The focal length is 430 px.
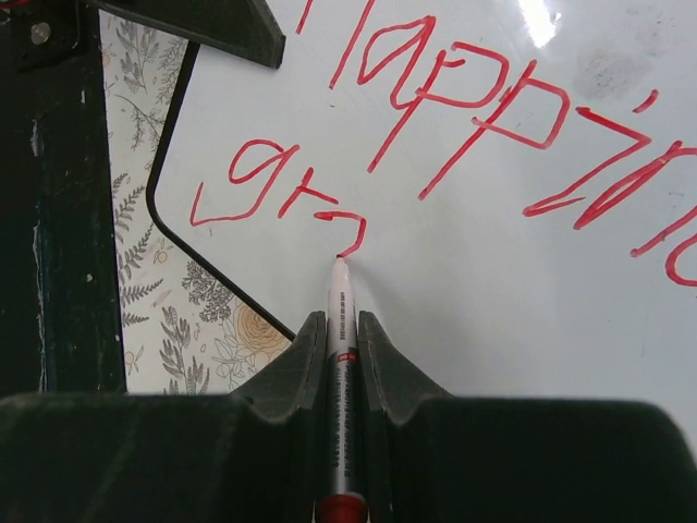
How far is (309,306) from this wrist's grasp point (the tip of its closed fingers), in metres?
0.07

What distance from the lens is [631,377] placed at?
0.16m

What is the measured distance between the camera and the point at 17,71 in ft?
1.18

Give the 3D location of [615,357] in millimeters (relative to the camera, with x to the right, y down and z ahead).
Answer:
(101, 35, 160)

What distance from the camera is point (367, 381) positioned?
8.6 cm

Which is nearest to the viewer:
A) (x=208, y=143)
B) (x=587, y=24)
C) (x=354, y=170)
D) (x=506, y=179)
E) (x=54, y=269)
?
(x=587, y=24)

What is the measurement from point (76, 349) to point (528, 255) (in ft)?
1.01

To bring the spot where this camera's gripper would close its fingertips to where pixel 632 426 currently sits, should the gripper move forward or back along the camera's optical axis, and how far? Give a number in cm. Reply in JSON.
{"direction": "back", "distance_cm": 11.6}

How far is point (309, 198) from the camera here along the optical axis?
19.2 centimetres

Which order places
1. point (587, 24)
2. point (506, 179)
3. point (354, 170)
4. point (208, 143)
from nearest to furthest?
1. point (587, 24)
2. point (506, 179)
3. point (354, 170)
4. point (208, 143)

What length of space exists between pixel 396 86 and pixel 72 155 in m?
0.29

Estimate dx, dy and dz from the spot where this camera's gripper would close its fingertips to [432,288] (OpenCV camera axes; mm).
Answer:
(37, -10, 32)

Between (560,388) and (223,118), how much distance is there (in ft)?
0.61

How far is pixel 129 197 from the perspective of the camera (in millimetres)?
312

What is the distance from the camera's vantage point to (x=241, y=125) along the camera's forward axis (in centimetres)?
19.4

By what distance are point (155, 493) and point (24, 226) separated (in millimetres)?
391

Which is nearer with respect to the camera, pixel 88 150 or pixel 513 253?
pixel 513 253

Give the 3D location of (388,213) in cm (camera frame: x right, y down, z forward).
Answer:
(1.6, -2.2, 17.9)

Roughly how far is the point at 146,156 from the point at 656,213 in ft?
1.02

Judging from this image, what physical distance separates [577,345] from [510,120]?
8.9cm

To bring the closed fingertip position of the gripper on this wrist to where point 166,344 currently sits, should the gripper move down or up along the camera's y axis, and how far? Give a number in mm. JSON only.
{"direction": "down", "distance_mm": 34}

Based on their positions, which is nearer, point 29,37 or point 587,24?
point 587,24

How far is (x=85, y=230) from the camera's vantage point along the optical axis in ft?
1.05

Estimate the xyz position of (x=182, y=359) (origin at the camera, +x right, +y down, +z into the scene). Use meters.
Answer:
(-0.110, 0.061, 0.283)

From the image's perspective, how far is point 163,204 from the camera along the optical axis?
23.1 centimetres

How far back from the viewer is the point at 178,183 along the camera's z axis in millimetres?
222

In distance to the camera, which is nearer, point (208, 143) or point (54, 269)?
point (208, 143)
